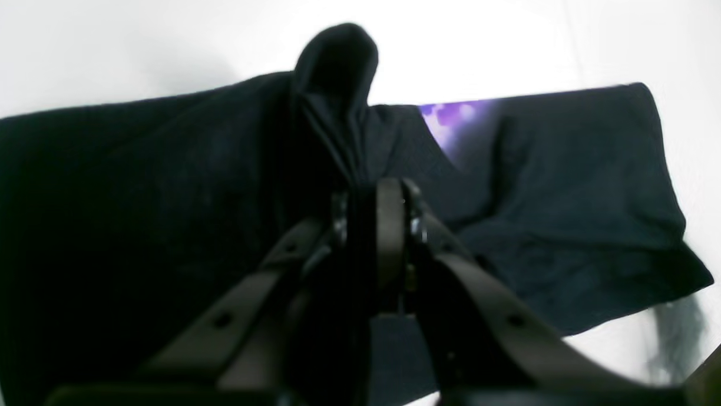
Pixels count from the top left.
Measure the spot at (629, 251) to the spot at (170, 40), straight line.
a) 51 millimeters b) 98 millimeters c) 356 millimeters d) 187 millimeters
c

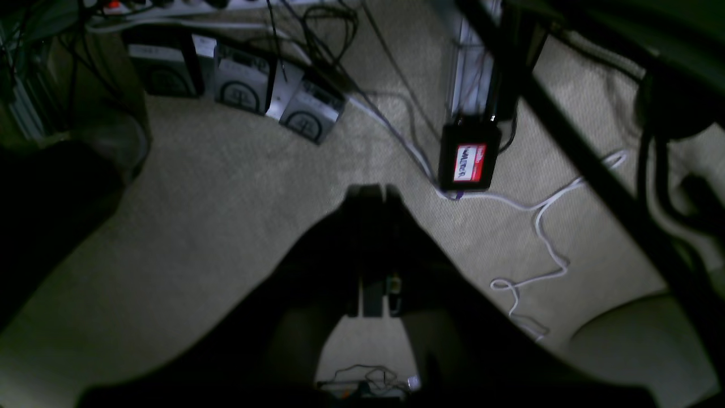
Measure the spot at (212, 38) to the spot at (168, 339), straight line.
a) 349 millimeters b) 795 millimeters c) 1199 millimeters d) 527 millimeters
c

